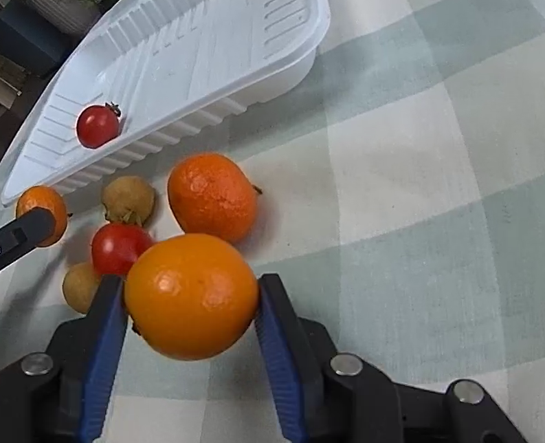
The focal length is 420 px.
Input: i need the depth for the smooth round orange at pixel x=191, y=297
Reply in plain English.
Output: Maybe 9.7 cm.
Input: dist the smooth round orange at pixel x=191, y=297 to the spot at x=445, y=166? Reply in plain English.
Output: 8.4 cm or so.
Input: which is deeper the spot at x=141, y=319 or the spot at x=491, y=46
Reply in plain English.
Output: That would be the spot at x=491, y=46.
